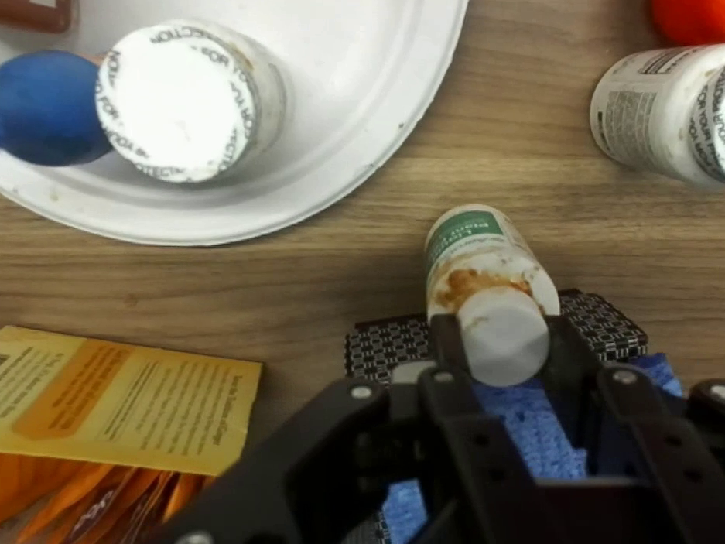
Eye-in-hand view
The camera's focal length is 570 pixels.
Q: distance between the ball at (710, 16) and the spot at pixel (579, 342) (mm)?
131 mm

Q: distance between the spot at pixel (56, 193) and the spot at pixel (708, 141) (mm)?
224 mm

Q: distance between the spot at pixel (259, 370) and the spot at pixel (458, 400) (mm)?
158 mm

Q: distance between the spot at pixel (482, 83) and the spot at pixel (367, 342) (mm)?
117 mm

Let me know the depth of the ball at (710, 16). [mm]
188 mm

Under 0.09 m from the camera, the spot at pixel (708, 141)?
No

